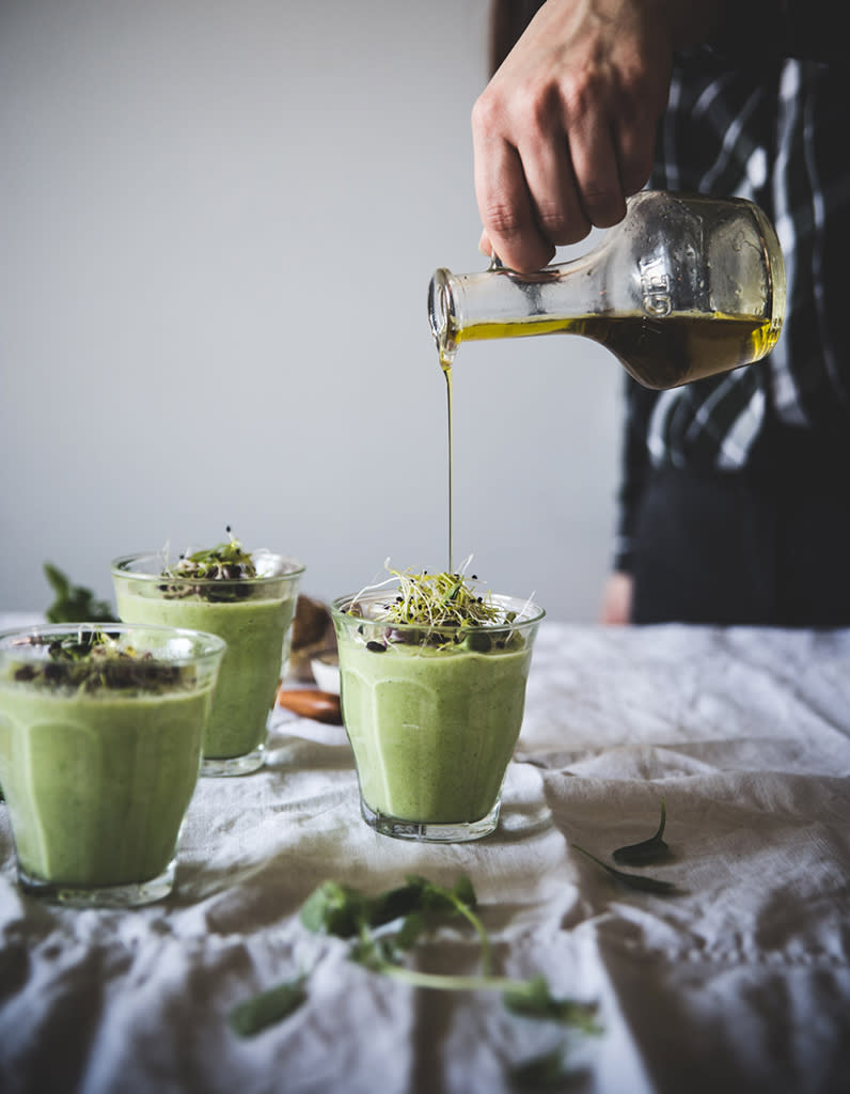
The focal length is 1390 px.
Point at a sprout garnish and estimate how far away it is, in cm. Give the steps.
Pixel: (97, 666)
Endpoints: (16, 666), (191, 674)
Size in the image = √((191 - 16)² + (674 - 666)²) = 175 px
Actual size ≈ 6.4 cm
Distance from the camera = focal length × actual size / size in the image = 1390 × 6.4 / 175 = 50.8 cm
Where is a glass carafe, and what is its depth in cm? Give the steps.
Pixel: (638, 292)
Endpoints: (431, 315), (782, 276)
Size in the image = √((782 - 431)² + (315 - 276)²) = 353 px
Actual size ≈ 16.1 cm
Distance from the camera = focal length × actual size / size in the image = 1390 × 16.1 / 353 = 63.4 cm
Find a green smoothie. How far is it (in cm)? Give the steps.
Pixel: (433, 701)
Endpoints: (433, 839), (435, 575)
Size in the image = √((435 - 433)² + (839 - 575)²) = 264 px
Actual size ≈ 11.3 cm
Distance from the camera = focal length × actual size / size in the image = 1390 × 11.3 / 264 = 59.5 cm
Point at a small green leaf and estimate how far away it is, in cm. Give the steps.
Pixel: (549, 1005)
Endpoints: (503, 991), (600, 1028)
Size in the image = √((600 - 503)² + (1028 - 991)²) = 104 px
Actual size ≈ 3.4 cm
Distance from the camera = focal length × actual size / size in the image = 1390 × 3.4 / 104 = 45.4 cm
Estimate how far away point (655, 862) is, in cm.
55.5
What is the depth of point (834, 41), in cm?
74.1
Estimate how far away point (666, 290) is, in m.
0.623
